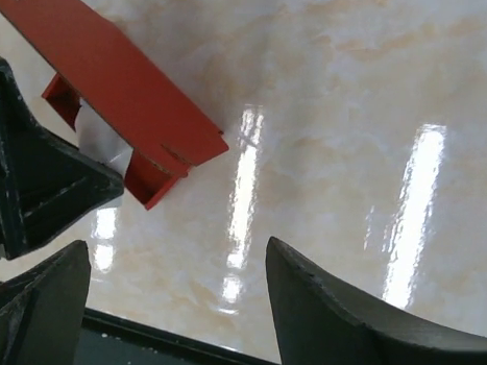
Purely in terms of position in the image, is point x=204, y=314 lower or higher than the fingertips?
lower

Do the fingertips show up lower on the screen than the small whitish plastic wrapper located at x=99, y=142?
yes

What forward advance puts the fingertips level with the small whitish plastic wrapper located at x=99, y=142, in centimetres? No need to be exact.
10cm

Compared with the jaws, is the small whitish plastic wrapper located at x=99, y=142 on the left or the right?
left

